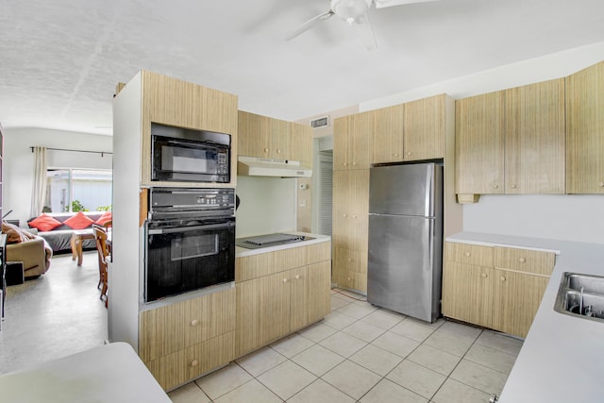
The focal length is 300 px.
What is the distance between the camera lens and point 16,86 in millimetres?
3910

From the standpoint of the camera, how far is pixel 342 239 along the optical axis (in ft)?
13.2

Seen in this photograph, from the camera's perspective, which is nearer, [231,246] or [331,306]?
[231,246]

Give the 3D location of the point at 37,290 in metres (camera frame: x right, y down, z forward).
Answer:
(-3.67, 1.23, 4.12)

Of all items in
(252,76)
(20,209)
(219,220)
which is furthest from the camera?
(20,209)

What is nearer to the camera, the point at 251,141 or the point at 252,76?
the point at 251,141

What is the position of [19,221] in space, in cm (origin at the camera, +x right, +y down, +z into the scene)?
(-605, 42, 636)

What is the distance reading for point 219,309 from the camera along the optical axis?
7.02ft

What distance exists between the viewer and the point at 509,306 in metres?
2.72

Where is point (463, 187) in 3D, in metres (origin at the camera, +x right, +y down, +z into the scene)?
(1.75, -0.15, 3.21)

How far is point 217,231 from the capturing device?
2.09 meters

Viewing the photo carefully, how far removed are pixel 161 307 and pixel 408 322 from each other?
8.05 feet

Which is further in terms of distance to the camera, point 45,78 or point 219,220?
point 45,78

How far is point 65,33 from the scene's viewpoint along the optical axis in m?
2.57

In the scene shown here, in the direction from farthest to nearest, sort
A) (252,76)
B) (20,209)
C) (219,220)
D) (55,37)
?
(20,209) → (252,76) → (55,37) → (219,220)

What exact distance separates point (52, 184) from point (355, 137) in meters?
7.33

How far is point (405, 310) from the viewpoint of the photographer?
3.20 meters

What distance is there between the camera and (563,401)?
62 cm

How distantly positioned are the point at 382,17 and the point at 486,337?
2.98m

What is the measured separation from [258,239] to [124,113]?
1.52 metres

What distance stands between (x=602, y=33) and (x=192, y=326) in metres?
4.03

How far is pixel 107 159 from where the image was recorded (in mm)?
7488

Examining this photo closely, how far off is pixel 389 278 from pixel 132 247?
260cm
